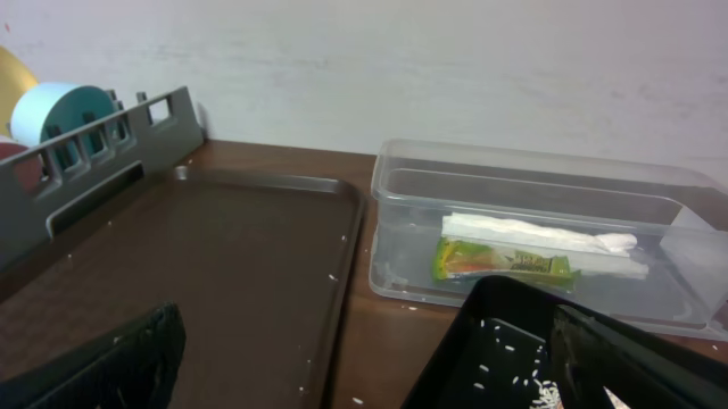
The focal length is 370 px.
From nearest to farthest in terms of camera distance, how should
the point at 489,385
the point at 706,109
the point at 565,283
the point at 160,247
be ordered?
the point at 489,385 < the point at 565,283 < the point at 160,247 < the point at 706,109

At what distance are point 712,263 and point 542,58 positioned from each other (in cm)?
34.2

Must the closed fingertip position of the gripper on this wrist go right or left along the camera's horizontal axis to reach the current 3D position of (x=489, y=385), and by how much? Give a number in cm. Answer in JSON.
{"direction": "right", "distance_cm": 9.3}

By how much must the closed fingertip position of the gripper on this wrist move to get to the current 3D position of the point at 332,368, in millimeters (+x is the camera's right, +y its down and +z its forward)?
(-20, 87, 176)

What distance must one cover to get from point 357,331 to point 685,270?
26.3 centimetres

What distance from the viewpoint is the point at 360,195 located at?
0.486 meters

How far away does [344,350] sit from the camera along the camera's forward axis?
0.934ft

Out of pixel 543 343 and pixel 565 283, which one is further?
pixel 565 283

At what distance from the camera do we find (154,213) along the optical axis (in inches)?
17.10

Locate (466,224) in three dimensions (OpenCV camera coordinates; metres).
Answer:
(0.087, 0.018, 0.303)

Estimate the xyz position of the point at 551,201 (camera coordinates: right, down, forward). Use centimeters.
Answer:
(21.6, -0.1, 41.6)

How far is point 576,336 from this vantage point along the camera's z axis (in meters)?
0.083

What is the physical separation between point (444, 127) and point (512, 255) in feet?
0.946

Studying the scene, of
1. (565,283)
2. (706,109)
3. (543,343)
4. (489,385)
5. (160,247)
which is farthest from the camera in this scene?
(706,109)

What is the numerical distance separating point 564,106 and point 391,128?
0.258m

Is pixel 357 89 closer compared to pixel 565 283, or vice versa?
pixel 565 283

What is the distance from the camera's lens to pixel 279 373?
0.263m

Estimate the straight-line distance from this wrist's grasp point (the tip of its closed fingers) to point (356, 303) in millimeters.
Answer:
240

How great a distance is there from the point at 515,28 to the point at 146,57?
0.569 metres

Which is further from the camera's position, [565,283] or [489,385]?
[565,283]

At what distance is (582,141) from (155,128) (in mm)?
630

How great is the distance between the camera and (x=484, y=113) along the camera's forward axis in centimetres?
56.3

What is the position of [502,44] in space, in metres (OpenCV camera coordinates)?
(0.198, -0.221, 0.512)

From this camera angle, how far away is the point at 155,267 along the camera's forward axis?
1.156 feet

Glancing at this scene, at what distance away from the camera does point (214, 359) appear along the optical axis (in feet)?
0.885

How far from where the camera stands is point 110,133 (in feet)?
1.444

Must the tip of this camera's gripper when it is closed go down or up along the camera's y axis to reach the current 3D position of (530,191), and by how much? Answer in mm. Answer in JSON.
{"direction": "up", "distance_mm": 48}
